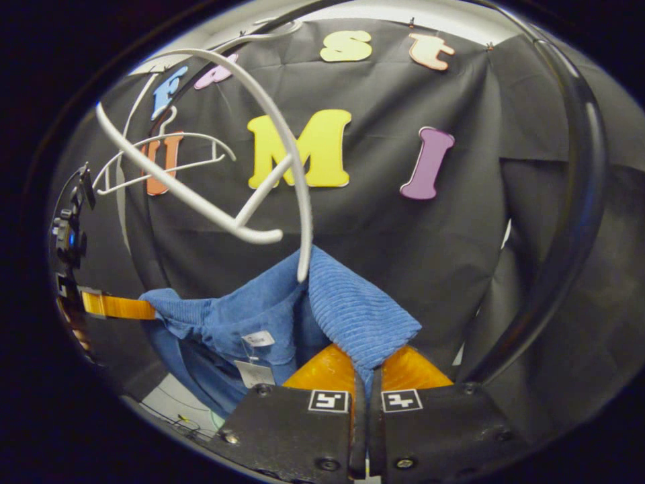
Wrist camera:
<question>camera to the spot at pixel (x=494, y=191) longer than camera to the spot at pixel (x=509, y=313)?
[A] No
[B] Yes</question>
<answer>[B]</answer>
<question>How far does the spot at pixel (x=408, y=255) lie from the point of view of this shot?
[A] 27.6 inches
[B] 8.5 inches
[C] 15.3 inches
[D] 4.7 inches</question>
<answer>[A]</answer>
<question>Guess how far the spot at pixel (x=456, y=386) is from the lens.
[A] 1.0 inches
[B] 4.2 inches
[C] 8.3 inches
[D] 2.1 inches</question>
<answer>[D]</answer>
